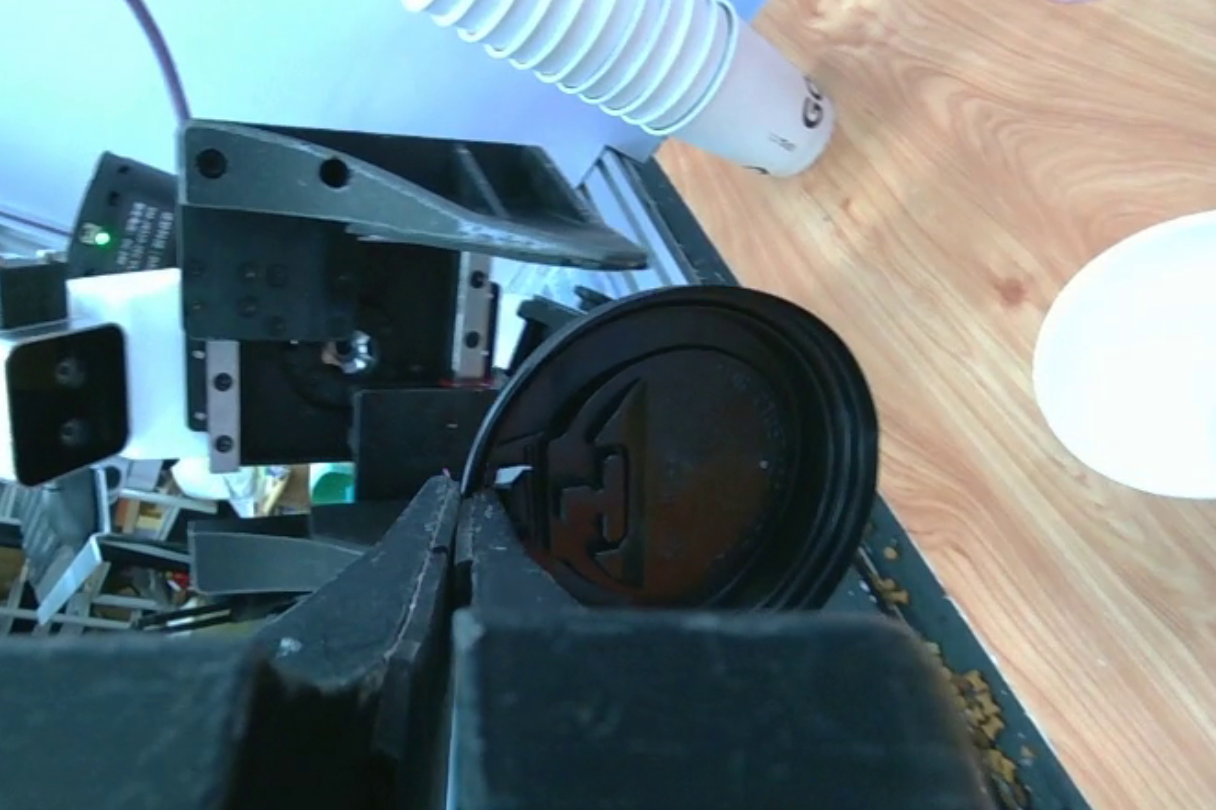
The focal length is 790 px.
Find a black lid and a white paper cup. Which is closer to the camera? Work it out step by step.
Black lid: pixel (682, 417), depth ≈ 15.8 cm
White paper cup: pixel (1158, 340), depth ≈ 26.9 cm
Depths: 15.8 < 26.9
Answer: black lid
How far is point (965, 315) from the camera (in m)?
0.414
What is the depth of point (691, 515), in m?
0.164
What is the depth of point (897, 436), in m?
0.430
